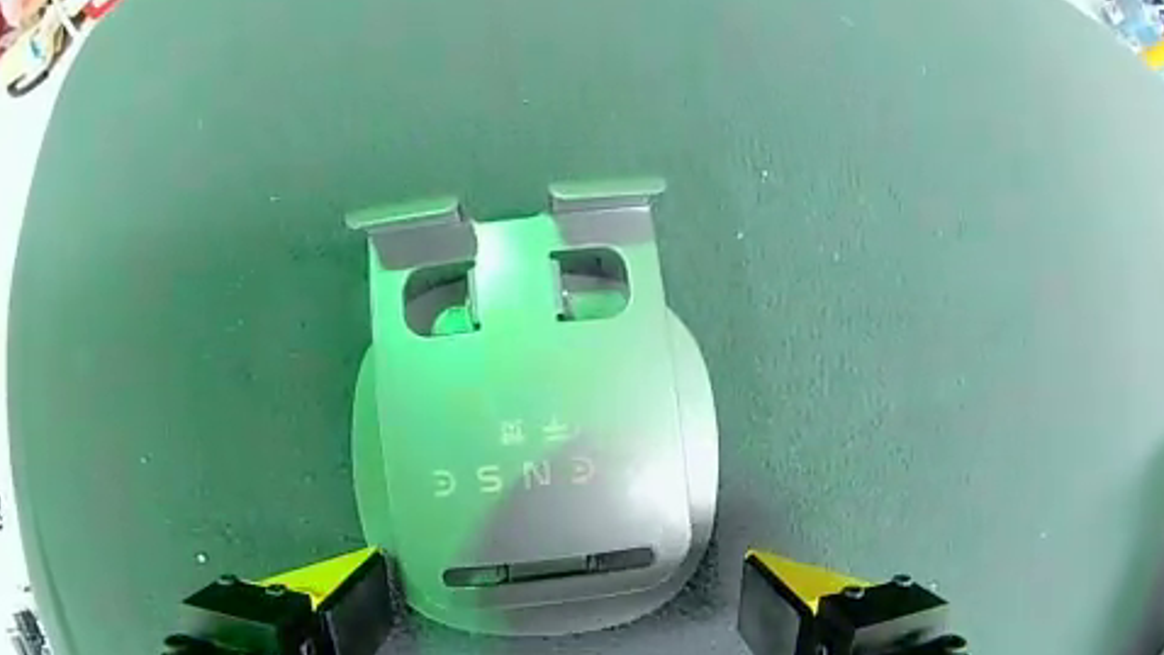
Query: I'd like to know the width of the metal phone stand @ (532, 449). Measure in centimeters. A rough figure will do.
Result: Approx. 8 centimeters.
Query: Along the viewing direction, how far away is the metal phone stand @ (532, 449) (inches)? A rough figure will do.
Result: Approx. 4 inches.
